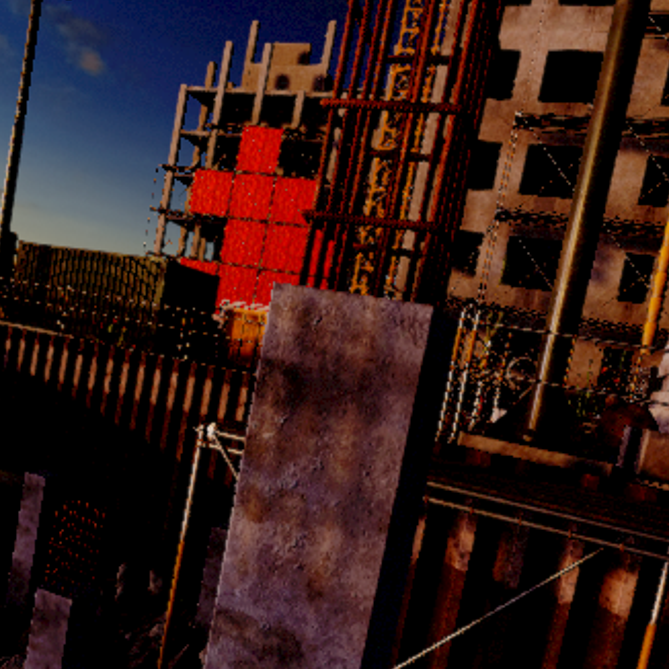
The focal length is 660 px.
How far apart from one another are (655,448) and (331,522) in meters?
6.12

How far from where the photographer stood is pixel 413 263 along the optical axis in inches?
111

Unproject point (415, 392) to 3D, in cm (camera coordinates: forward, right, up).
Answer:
(225, 27, -21)

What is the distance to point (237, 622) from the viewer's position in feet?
7.72

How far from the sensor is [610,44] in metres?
7.29

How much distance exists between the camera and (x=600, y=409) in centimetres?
2822

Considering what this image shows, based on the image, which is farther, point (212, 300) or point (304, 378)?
point (212, 300)

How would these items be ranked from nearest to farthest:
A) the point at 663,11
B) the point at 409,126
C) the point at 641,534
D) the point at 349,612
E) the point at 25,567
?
the point at 349,612 < the point at 409,126 < the point at 641,534 < the point at 25,567 < the point at 663,11

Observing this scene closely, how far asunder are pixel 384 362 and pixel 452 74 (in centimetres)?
131

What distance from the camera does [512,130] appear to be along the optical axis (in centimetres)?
2901

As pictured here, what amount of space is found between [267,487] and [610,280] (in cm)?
2904

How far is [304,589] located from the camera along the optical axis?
2285 mm

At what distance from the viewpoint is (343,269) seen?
245 centimetres

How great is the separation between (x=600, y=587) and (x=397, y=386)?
197 inches

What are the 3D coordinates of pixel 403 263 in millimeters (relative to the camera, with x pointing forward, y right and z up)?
(31584, 3180, 3174)

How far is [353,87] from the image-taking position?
2666mm

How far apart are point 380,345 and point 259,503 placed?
0.74 meters

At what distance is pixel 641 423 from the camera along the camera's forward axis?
1061 centimetres

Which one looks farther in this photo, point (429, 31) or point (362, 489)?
point (429, 31)

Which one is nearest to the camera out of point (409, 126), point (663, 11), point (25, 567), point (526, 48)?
point (409, 126)

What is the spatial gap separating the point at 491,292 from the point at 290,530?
28.9 m

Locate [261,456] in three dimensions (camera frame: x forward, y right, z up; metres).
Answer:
(2.39, -0.27, -0.46)
